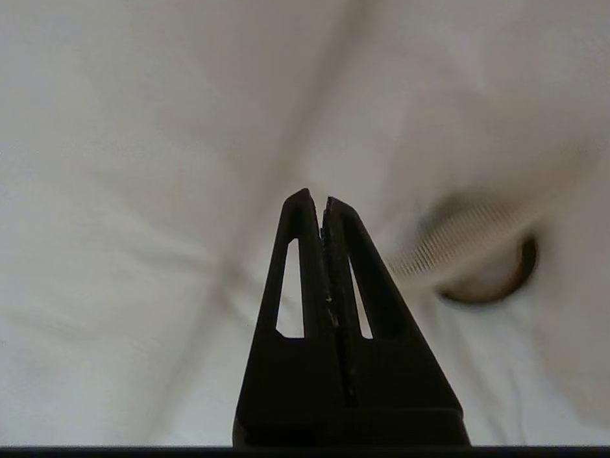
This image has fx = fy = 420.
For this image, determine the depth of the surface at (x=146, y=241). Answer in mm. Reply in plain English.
The camera sees the surface at (x=146, y=241) at a depth of 220mm.

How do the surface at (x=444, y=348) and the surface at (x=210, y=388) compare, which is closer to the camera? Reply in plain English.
Weighing the surface at (x=444, y=348) against the surface at (x=210, y=388) for camera distance, the nearer is the surface at (x=444, y=348).

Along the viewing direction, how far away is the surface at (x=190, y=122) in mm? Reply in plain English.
In camera coordinates, the surface at (x=190, y=122) has a depth of 197mm.

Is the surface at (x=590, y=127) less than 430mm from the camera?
Yep.

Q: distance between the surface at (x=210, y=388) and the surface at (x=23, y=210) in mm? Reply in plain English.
The actual distance between the surface at (x=210, y=388) and the surface at (x=23, y=210) is close to 166mm.

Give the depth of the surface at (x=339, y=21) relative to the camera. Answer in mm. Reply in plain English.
Measured from the camera, the surface at (x=339, y=21) is 210mm away.

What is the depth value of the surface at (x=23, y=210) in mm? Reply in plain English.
Along the camera's viewing axis, the surface at (x=23, y=210) is 229mm out.

